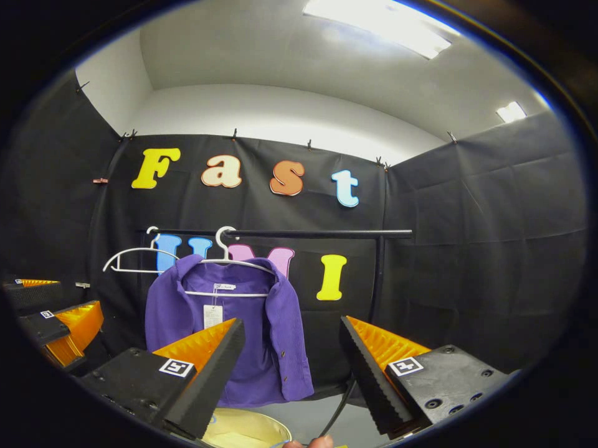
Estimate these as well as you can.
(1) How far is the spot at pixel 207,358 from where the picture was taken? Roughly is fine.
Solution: About 8 centimeters from the camera.
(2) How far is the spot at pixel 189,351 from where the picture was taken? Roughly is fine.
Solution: About 8 centimeters from the camera.
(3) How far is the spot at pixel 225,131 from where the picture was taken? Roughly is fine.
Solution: About 133 centimeters from the camera.
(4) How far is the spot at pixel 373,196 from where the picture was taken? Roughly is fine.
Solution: About 141 centimeters from the camera.
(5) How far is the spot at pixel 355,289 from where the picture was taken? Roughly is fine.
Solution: About 113 centimeters from the camera.
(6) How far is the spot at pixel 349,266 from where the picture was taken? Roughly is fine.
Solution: About 115 centimeters from the camera.
